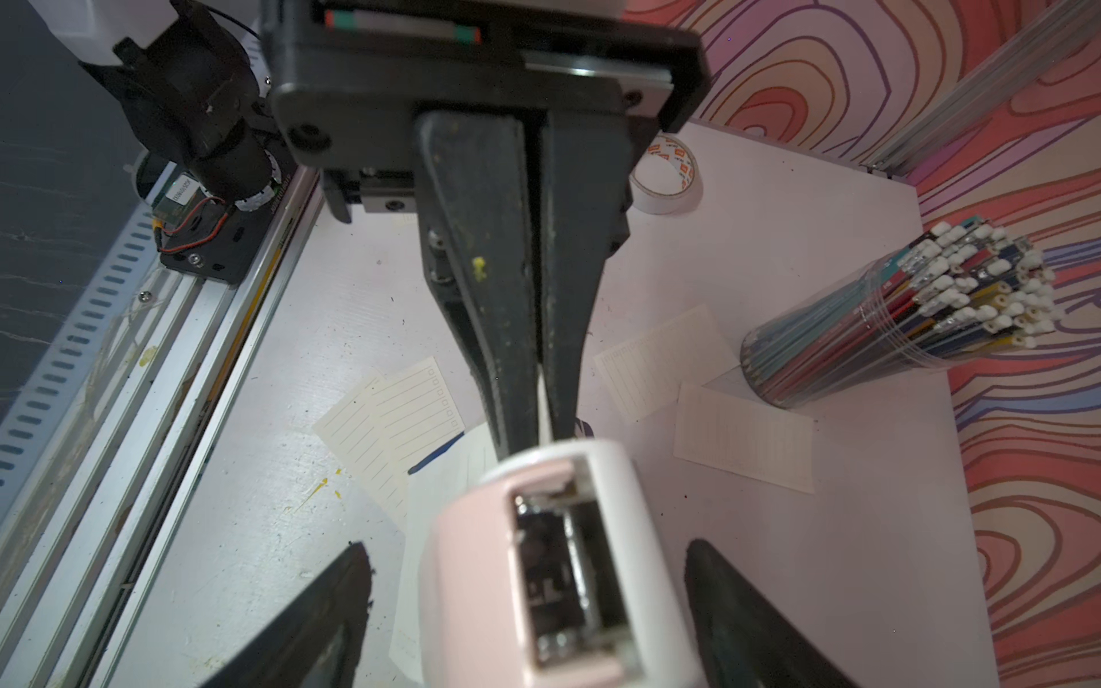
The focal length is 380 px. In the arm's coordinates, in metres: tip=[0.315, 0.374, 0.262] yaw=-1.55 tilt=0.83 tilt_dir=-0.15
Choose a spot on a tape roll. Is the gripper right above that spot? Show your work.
Tape roll: pixel (659, 199)
Where the gripper would land: (481, 512)
Gap right in the picture ≈ 0.181 m
Gap up in the picture ≈ 0.304 m
Picture right, in the arm's axes = (cos(yaw), sin(yaw)) = (cos(-1.55), sin(-1.55)) = (0.021, -1.000)
Picture up, in the arm's axes = (-sin(yaw), cos(yaw)) = (1.000, 0.021)
Move = gap right × picture right + gap up × picture up = 0.181 × (0.021, -1.000) + 0.304 × (1.000, 0.021) = (0.308, -0.175) m
Goal = tip + move = (0.315, 0.374) + (0.308, -0.175) = (0.623, 0.199) m
Length of the move = √(0.308² + (-0.175)²) = 0.354 m
Lined up (within 0.02 m)? 0.354 ≥ 0.02, so no
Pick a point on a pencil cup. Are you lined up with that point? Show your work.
Pencil cup: pixel (835, 345)
Where the gripper would land: (481, 512)
Gap right in the picture ≈ 0.270 m
Gap up in the picture ≈ 0.119 m
Picture right, in the arm's axes = (cos(yaw), sin(yaw)) = (cos(-1.55), sin(-1.55)) = (0.021, -1.000)
Picture up, in the arm's axes = (-sin(yaw), cos(yaw)) = (1.000, 0.021)
Move = gap right × picture right + gap up × picture up = 0.270 × (0.021, -1.000) + 0.119 × (1.000, 0.021) = (0.125, -0.268) m
Goal = tip + move = (0.315, 0.374) + (0.125, -0.268) = (0.440, 0.106) m
Length of the move = √(0.125² + (-0.268)²) = 0.296 m
Lined up (within 0.02 m)? 0.296 ≥ 0.02, so no
